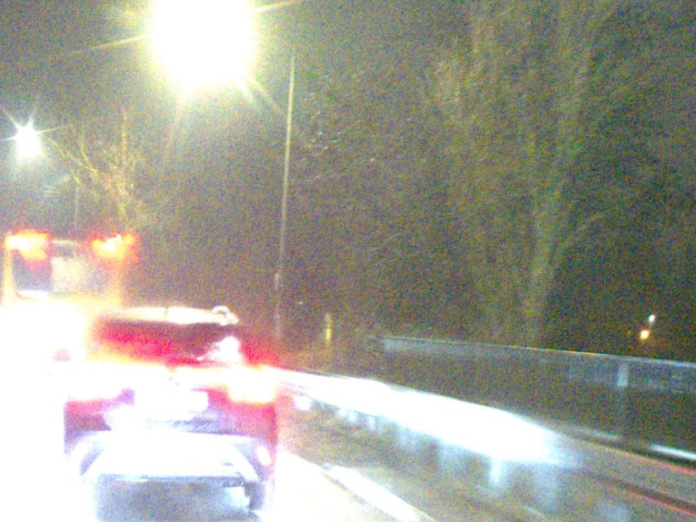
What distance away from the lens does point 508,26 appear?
21.7 meters

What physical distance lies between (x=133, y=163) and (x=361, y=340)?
1068 centimetres

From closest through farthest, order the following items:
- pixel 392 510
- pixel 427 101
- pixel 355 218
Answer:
pixel 392 510 < pixel 427 101 < pixel 355 218

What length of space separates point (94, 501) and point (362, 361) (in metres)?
19.9

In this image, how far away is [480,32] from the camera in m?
19.7

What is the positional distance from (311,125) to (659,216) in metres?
24.0

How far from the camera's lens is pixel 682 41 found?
80.2ft

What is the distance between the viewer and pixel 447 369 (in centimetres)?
2175

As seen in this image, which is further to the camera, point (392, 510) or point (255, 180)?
point (255, 180)

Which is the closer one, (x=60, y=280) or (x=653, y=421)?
(x=653, y=421)

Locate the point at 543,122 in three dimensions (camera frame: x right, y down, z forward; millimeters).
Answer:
(2912, -1984, 20598)

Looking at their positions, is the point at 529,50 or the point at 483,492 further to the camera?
the point at 529,50

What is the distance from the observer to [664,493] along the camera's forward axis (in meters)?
7.21

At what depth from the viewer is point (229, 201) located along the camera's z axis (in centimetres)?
5234

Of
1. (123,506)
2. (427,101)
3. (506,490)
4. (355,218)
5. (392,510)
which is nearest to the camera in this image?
(123,506)

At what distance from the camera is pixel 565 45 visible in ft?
64.1

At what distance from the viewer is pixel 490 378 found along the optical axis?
64.7 feet

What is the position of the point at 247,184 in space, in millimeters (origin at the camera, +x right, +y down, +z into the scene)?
(-3946, -2857, 52469)

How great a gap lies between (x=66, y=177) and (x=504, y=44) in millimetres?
21390

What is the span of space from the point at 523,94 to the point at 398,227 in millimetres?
9782

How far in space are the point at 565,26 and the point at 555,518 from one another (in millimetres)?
12077

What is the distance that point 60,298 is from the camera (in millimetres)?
26565

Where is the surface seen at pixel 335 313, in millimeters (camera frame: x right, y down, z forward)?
(-289, 1195, 31713)
